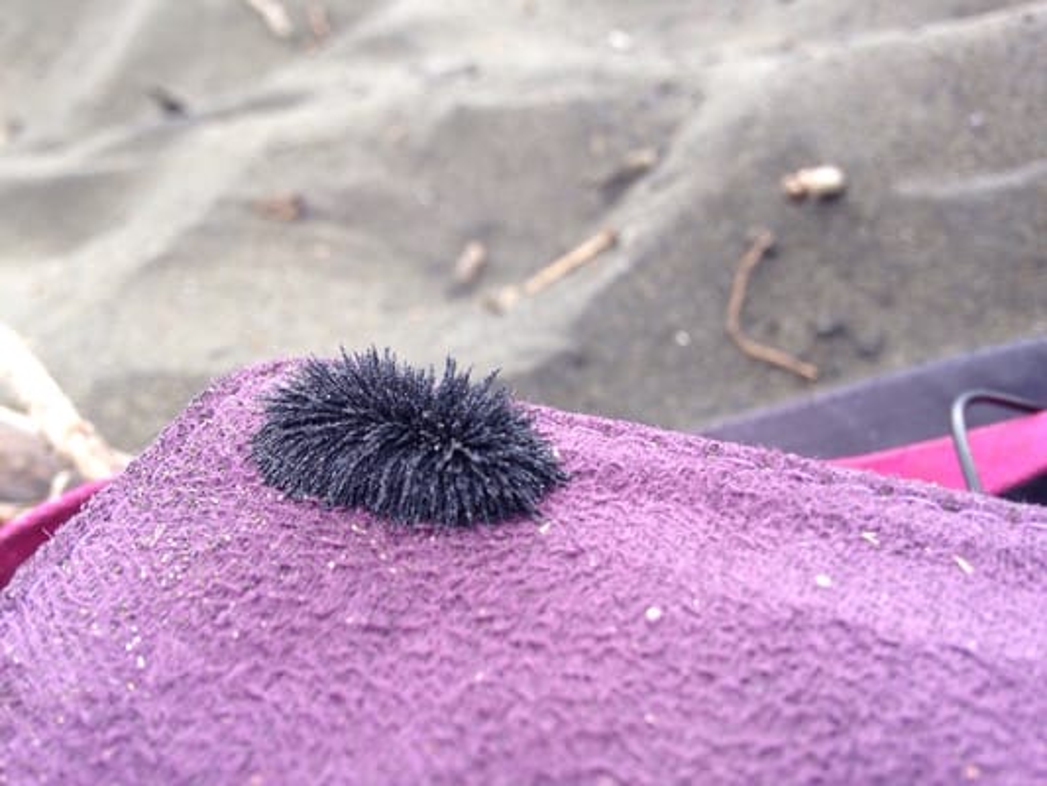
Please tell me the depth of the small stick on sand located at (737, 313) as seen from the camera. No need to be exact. About 0.44 metres
